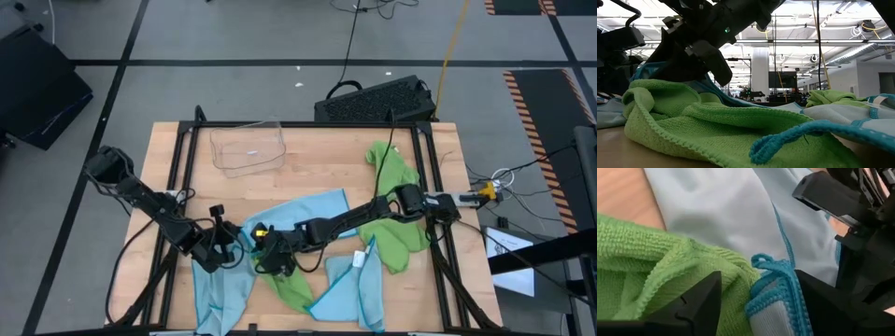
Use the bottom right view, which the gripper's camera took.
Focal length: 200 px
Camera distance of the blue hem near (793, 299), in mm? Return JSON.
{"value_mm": 96}
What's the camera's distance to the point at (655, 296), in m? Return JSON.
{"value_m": 0.098}
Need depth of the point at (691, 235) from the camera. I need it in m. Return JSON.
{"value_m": 0.148}
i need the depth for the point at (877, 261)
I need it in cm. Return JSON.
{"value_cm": 14.8}
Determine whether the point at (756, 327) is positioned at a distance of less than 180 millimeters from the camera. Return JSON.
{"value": true}
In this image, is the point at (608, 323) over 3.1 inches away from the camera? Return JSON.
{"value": false}
